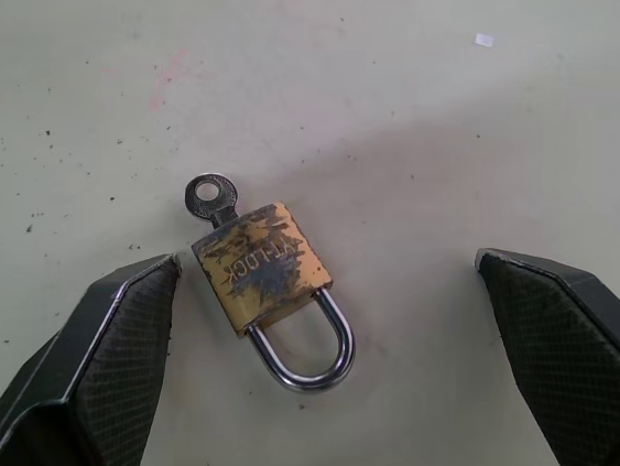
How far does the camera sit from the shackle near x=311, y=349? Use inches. 3.7
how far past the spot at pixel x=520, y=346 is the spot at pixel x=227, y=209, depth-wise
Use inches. 0.9
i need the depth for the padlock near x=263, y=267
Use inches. 3.6
